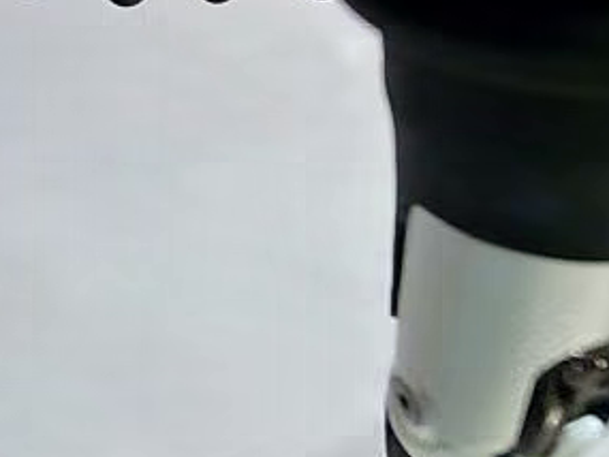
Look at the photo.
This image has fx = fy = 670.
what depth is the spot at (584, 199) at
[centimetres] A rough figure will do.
9cm
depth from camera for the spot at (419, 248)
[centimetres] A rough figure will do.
11cm
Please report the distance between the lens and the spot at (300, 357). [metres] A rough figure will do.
0.77m
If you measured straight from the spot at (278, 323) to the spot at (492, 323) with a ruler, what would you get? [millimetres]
676mm
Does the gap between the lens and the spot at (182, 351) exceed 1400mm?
no
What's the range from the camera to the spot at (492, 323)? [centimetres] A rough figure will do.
12cm
